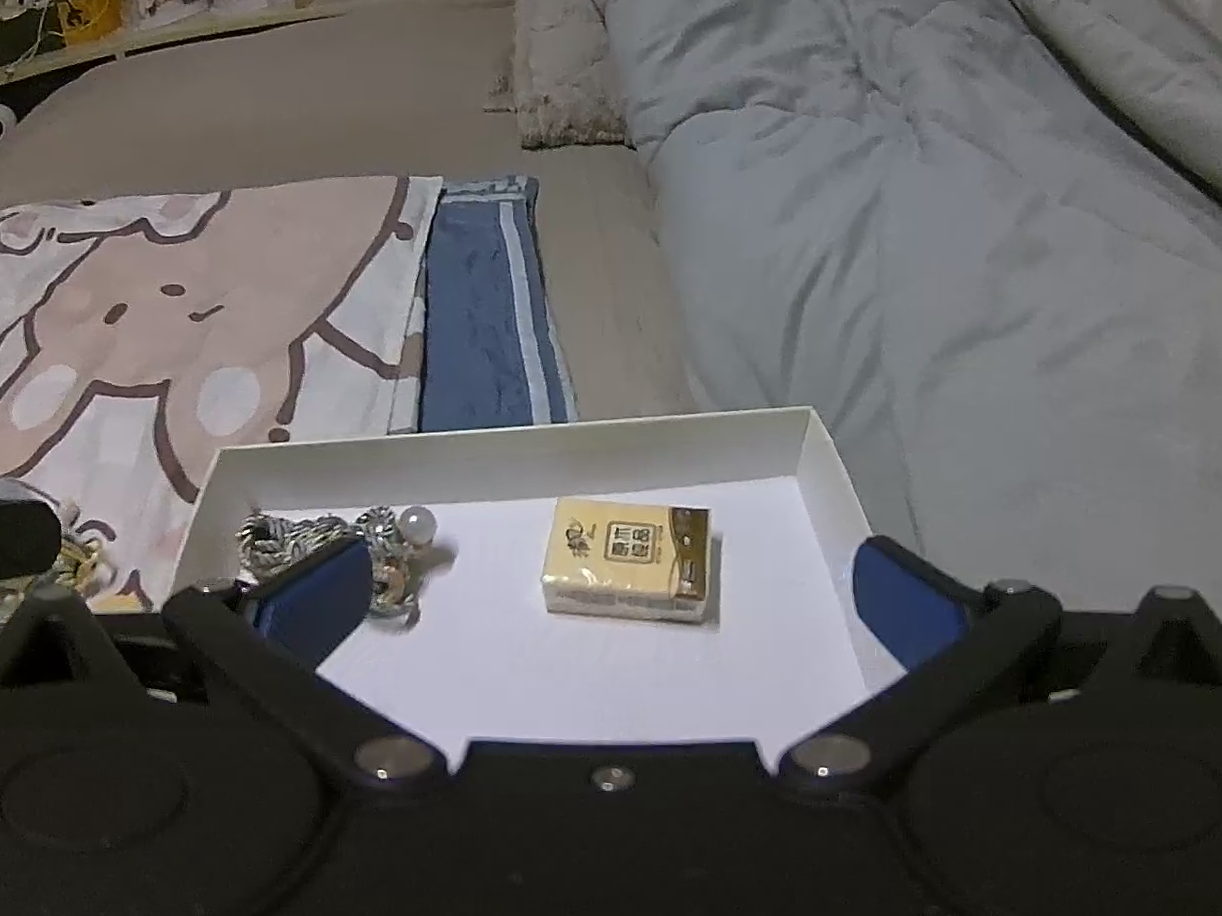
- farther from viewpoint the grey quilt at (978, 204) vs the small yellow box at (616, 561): the grey quilt
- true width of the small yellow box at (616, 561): 8 cm
